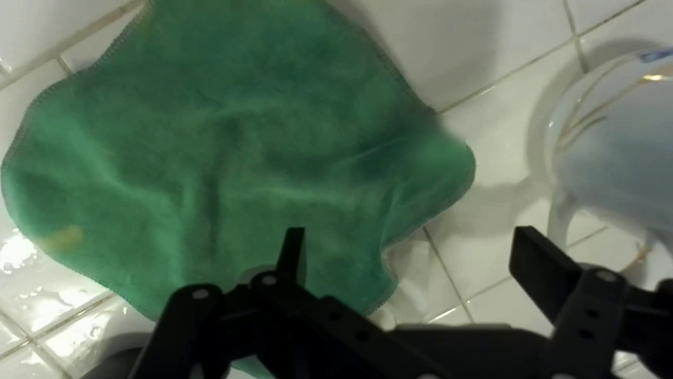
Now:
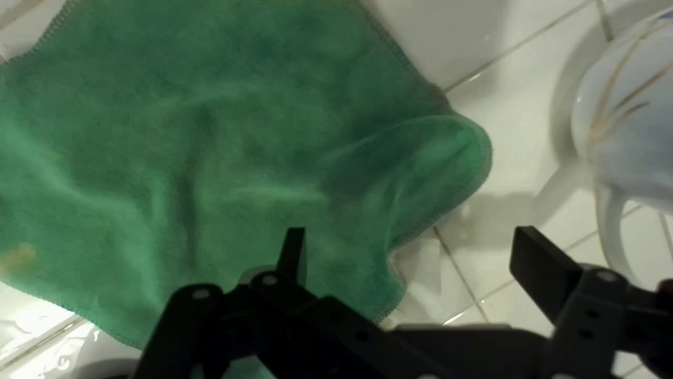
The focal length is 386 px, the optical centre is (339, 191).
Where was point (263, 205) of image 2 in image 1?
[277, 203]
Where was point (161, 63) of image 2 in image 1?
[199, 80]
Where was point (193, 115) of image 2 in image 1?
[223, 124]
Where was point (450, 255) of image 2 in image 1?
[438, 254]
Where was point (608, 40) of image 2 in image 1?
[583, 72]
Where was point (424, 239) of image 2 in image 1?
[415, 241]
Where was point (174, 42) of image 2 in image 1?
[212, 63]
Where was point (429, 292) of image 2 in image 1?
[418, 288]
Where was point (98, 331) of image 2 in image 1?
[127, 306]
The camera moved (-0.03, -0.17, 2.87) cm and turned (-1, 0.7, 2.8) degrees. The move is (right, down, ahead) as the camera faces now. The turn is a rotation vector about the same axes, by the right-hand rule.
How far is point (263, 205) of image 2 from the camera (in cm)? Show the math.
Same point in image 1: (277, 203)
Lens distortion: small
Without the rotation = (277, 203) rotated by (1, -0.7, -2.8) degrees = (273, 199)
Disparity in x = 273 - 263 = 10 px
Pixels from centre = 273 - 339 = -66 px
Depth = (focal length × move right - pixels from centre × move ahead) / disparity = (386 × (-0.03) - (-66) × 2.87) / 10 = (-11.58 - (-189.42)) / 10 = 177.84 / 10 = 17.8 cm
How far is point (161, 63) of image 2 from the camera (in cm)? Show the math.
Same point in image 1: (199, 80)
Lens distortion: small
Without the rotation = (199, 80) rotated by (1, -0.7, -2.8) degrees = (187, 79)
Disparity in x = 187 - 161 = 26 px
Pixels from centre = 187 - 339 = -152 px
Depth = (focal length × move right - pixels from centre × move ahead) / disparity = (386 × (-0.03) - (-152) × 2.87) / 26 = (-11.58 - (-436.24)) / 26 = 424.66 / 26 = 16.3 cm
